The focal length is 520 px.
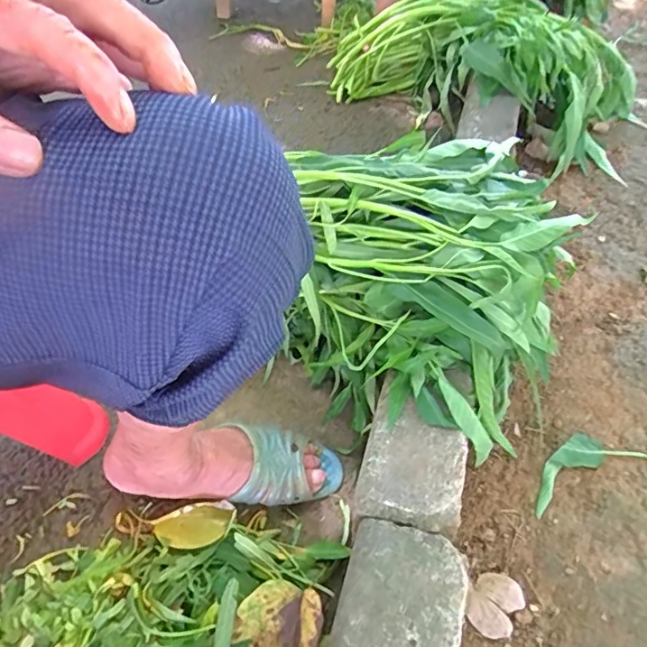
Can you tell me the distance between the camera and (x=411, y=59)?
41.00 inches

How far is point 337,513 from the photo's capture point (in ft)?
1.82

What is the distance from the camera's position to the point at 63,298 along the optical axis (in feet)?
0.85

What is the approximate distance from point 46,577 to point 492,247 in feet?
1.76

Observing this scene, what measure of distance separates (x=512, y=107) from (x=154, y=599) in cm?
77.5

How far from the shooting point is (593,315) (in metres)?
0.69

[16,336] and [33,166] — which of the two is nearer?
[33,166]

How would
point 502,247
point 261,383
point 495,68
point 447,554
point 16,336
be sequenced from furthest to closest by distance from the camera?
1. point 495,68
2. point 261,383
3. point 502,247
4. point 447,554
5. point 16,336

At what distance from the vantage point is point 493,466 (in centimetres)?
54.7

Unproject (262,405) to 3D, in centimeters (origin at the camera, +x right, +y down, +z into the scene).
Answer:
(-7.5, 10.0, 63.5)

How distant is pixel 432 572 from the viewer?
400 millimetres

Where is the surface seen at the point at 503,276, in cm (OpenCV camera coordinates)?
(16.8, -4.4, 49.0)

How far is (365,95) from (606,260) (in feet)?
1.83

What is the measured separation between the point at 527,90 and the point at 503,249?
0.48 m

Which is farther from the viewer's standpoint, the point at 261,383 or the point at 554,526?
the point at 261,383

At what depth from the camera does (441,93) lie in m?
0.96

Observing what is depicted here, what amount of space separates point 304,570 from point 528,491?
238mm

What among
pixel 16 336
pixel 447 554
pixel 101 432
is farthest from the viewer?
pixel 101 432

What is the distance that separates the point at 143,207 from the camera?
239 millimetres

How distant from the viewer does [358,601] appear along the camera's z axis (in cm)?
39.2

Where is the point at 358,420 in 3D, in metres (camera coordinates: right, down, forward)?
(0.039, 0.107, 0.577)

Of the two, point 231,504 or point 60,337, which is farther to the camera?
point 231,504

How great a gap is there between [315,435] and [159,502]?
18.4cm
